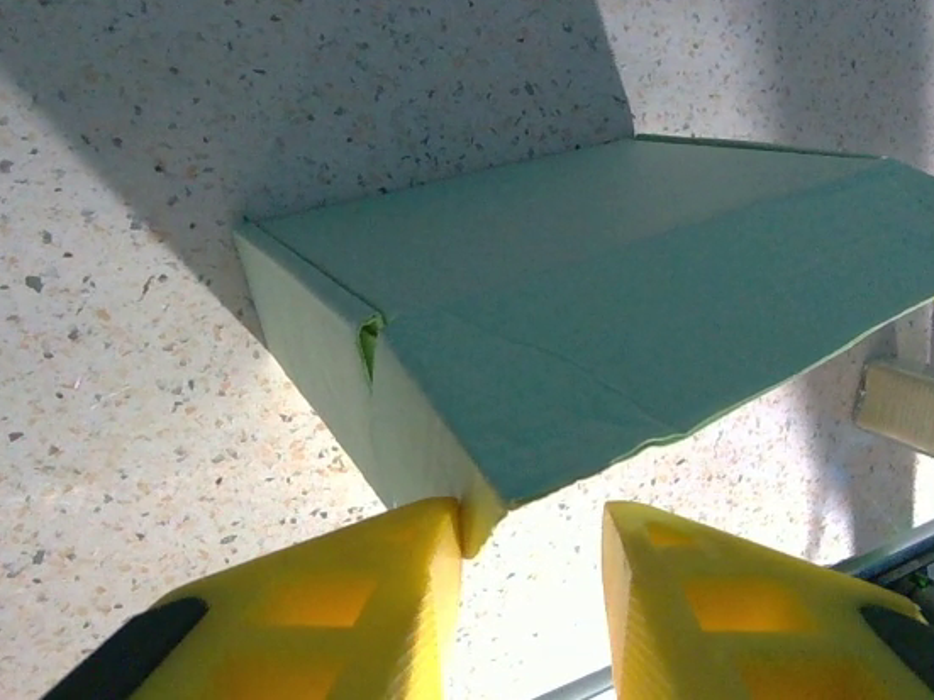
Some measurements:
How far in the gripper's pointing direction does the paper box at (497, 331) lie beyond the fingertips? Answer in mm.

24 millimetres

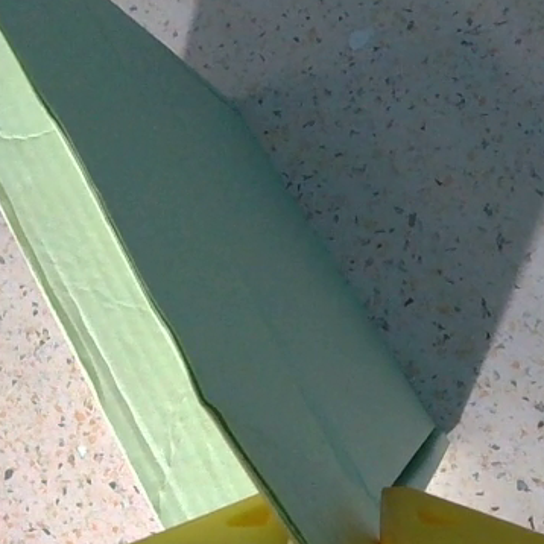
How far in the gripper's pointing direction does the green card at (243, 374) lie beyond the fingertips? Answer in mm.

8 millimetres

